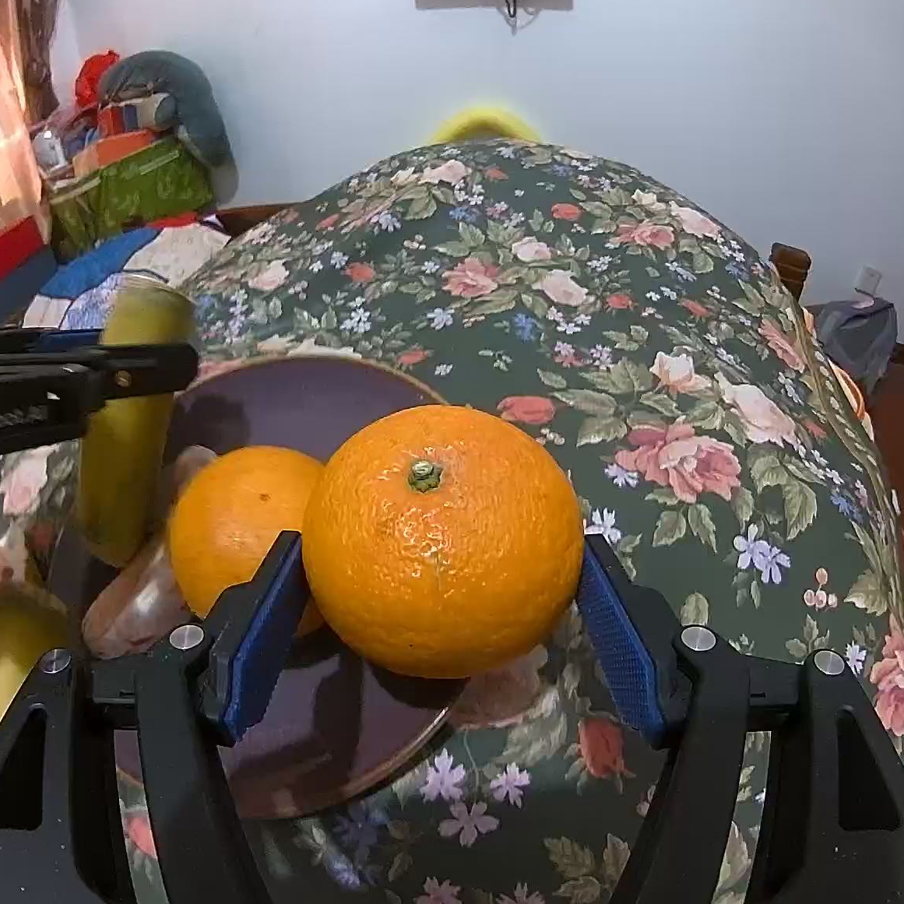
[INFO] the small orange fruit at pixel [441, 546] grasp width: 6.0 cm
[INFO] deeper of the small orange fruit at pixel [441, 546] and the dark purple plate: the dark purple plate
